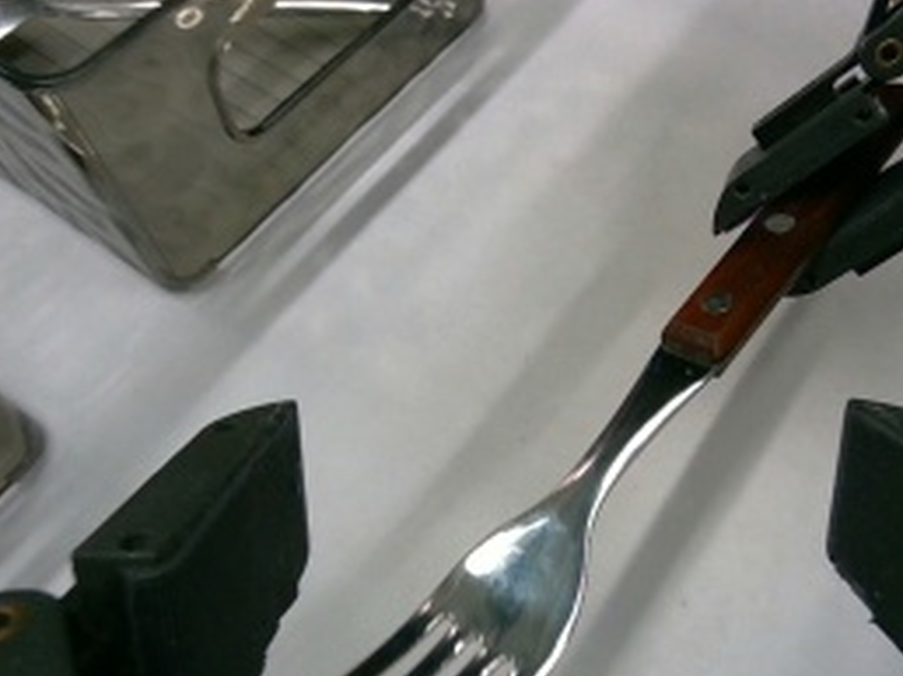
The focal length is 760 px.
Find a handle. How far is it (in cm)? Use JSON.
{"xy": [743, 285], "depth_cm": 14.9}
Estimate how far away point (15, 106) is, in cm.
16.0
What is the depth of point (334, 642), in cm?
17.6
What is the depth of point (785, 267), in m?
0.15
